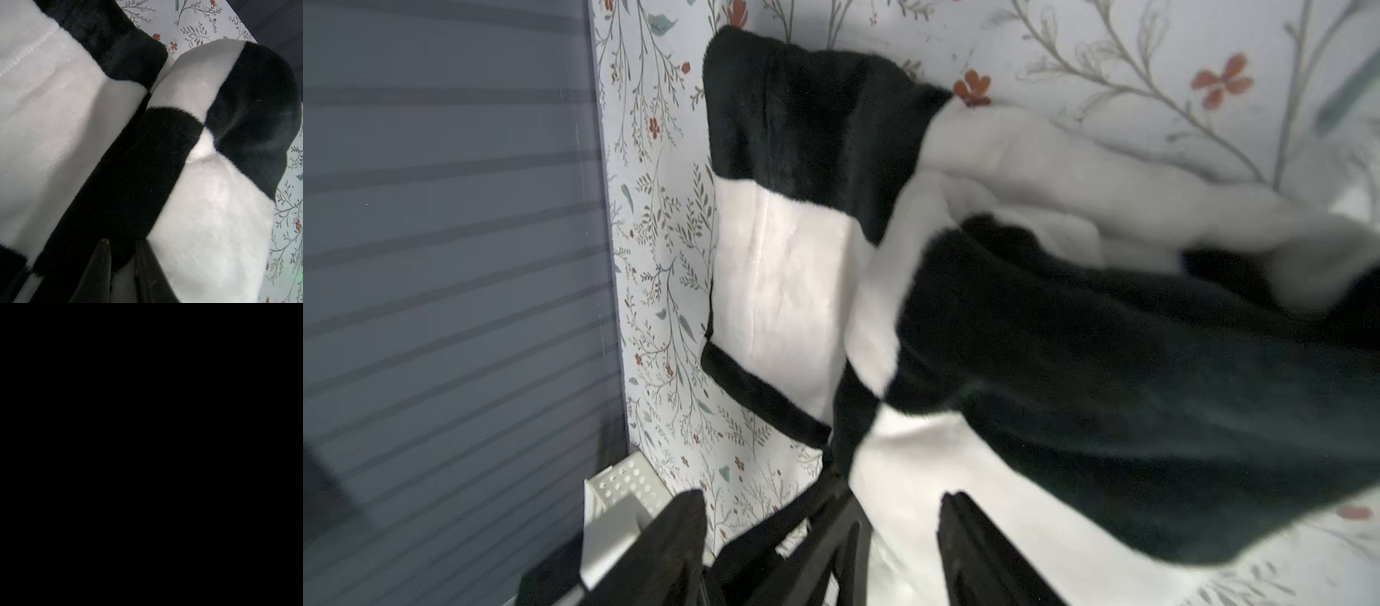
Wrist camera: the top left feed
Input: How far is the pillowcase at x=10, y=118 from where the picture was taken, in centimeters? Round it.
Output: ~9 cm
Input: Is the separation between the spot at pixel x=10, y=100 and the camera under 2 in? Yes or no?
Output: no
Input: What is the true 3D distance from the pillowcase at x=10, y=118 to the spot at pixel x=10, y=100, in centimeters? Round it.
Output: ~1 cm
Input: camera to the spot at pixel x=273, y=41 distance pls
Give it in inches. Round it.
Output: ~14 in
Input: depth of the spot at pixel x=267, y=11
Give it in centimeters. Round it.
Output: ~34 cm
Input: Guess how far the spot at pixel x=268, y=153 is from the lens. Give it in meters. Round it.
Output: ~0.14 m
